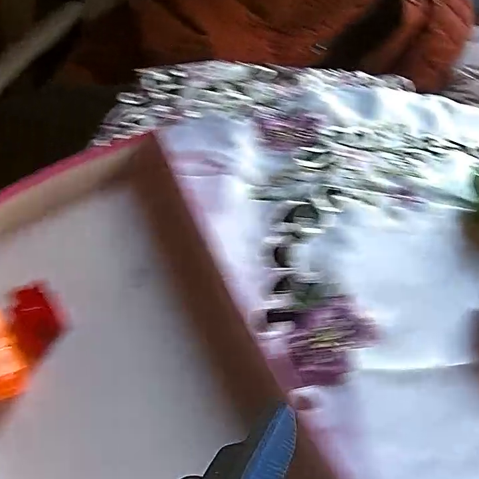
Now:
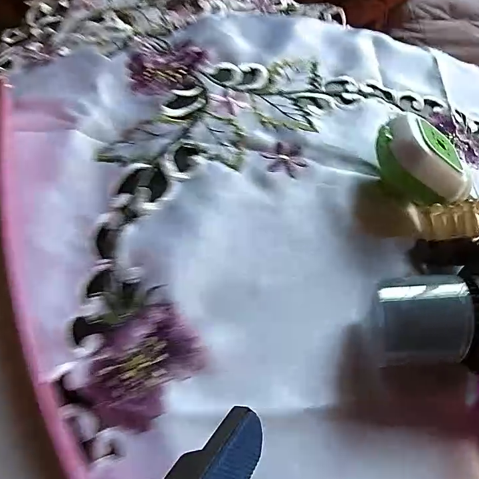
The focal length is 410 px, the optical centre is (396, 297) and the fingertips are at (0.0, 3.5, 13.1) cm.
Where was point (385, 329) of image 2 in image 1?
out of view
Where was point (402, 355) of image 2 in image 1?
out of view
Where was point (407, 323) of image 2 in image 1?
out of view
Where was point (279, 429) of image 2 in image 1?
[437, 381]
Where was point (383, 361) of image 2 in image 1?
out of view
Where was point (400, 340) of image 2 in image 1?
out of view
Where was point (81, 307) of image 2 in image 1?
[266, 302]
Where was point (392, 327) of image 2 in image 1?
out of view
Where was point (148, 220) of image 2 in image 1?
[316, 240]
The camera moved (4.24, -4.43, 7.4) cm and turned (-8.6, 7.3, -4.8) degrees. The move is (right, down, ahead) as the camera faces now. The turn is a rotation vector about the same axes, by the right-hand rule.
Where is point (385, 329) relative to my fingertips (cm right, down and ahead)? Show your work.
Same point in image 1: out of view, so can't triangulate
Depth ≈ 17.4 cm
Right of the camera = (x − centre x) × depth ÷ focal length = (385 − 396) × 17.4 ÷ 410 = -0.5 cm
Down from the camera = (y − centre y) × depth ÷ focal length = (329 − 297) × 17.4 ÷ 410 = 1.4 cm
From the fingertips = (right, down, depth) − fingertips = (-0.5, 1.4, 17.4) − (0.0, 3.5, 13.1) = (-0.5, -2.1, 4.3) cm
If I closed now, would that point be between the fingertips? no
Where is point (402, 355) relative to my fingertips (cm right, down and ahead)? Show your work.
Same point in image 1: out of view, so can't triangulate
Depth ≈ 18.0 cm
Right of the camera = (x − centre x) × depth ÷ focal length = (402 − 396) × 18.0 ÷ 410 = 0.3 cm
Down from the camera = (y − centre y) × depth ÷ focal length = (355 − 297) × 18.0 ÷ 410 = 2.5 cm
From the fingertips = (right, down, depth) − fingertips = (0.3, 2.5, 18.0) − (0.0, 3.5, 13.1) = (0.3, -1.0, 4.9) cm
If I closed now, would that point be between the fingertips? no
